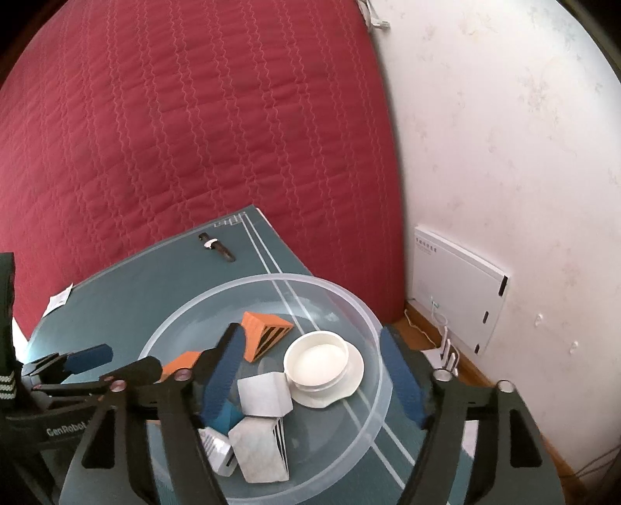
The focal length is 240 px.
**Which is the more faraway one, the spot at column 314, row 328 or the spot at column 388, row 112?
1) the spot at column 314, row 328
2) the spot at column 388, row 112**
2

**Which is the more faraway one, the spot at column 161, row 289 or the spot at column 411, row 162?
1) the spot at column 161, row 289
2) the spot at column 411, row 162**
2

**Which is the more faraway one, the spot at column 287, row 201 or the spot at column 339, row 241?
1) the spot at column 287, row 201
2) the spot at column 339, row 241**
2

